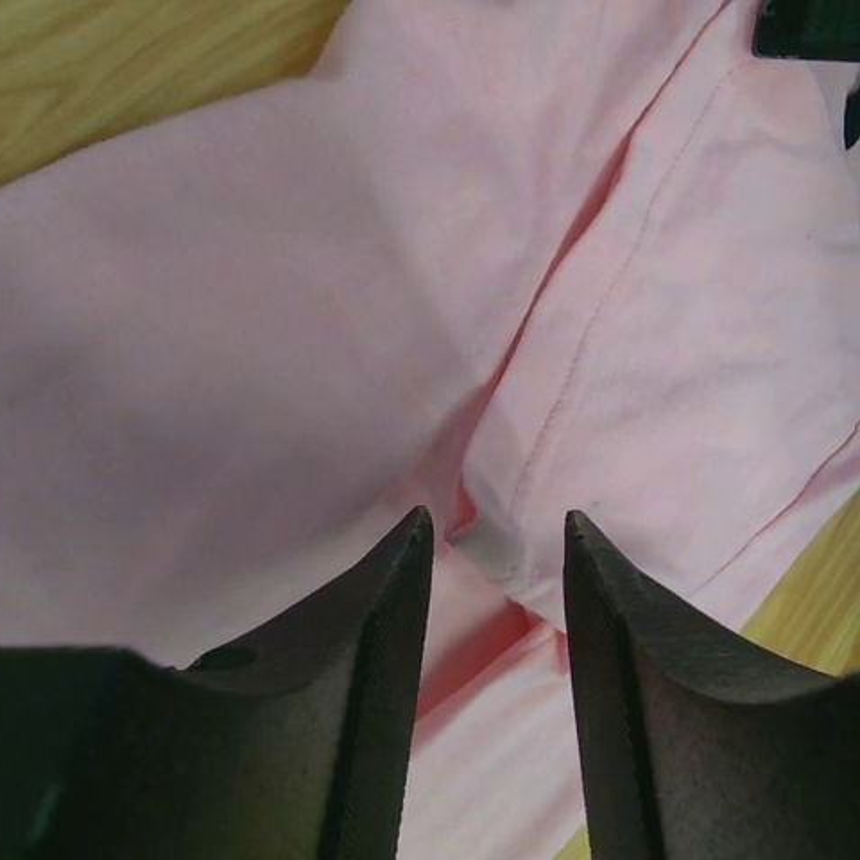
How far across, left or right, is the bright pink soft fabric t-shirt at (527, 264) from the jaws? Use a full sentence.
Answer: The side-to-side move that centers the gripper on the bright pink soft fabric t-shirt is 0.007 m to the right.
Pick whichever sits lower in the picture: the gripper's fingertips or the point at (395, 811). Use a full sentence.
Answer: In the picture, the point at (395, 811) appears lower than the gripper's fingertips.
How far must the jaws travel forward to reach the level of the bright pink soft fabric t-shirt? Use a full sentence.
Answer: In the pointing direction, the distance still to close between the jaws and the bright pink soft fabric t-shirt is 0.060 m.
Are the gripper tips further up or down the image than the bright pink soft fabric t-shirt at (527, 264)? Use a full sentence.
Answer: In the image, the gripper tips appear further down.
